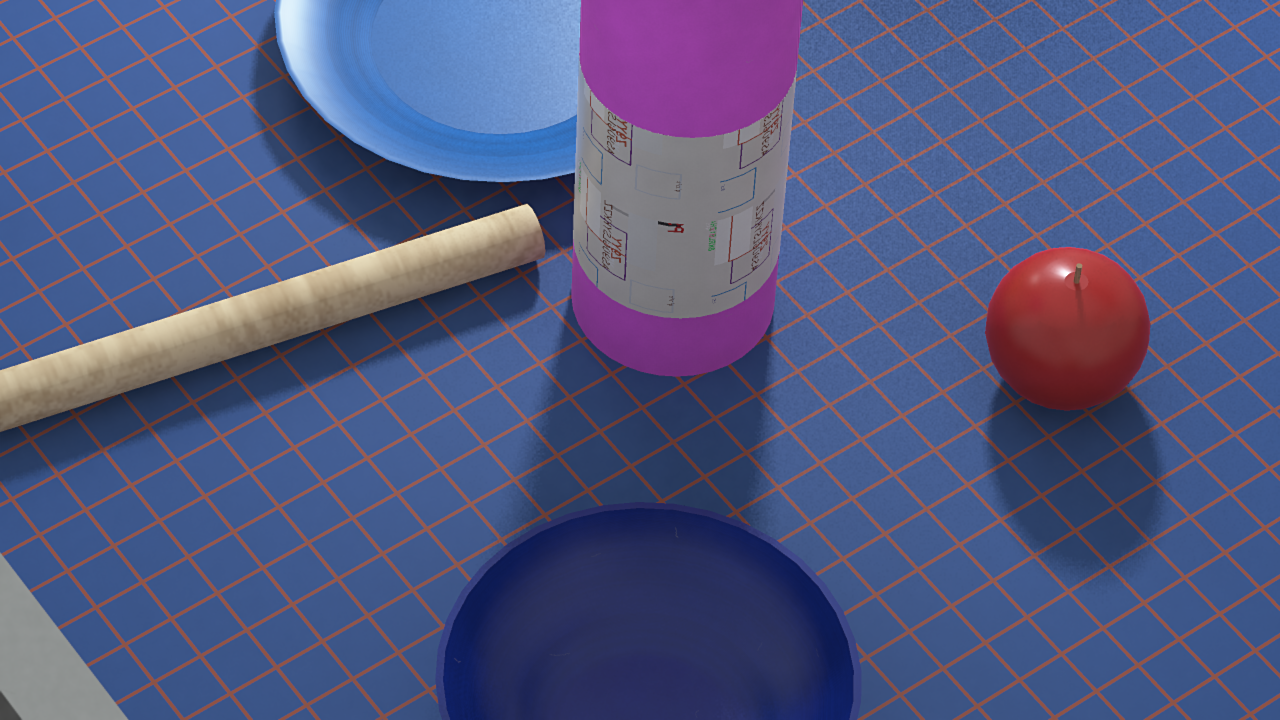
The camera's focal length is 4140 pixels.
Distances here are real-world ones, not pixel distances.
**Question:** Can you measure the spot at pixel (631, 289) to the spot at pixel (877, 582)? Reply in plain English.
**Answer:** Somewhere around 16 centimeters.

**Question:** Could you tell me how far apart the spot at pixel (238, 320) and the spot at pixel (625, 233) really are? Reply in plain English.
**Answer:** Close to 17 centimeters.

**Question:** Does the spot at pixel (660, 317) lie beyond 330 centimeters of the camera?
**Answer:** no

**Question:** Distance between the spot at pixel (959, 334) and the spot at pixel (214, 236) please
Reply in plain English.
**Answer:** roughly 33 centimeters

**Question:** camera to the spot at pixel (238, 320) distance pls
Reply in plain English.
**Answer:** Its depth is about 174 centimeters.

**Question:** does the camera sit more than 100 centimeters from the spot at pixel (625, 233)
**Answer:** yes

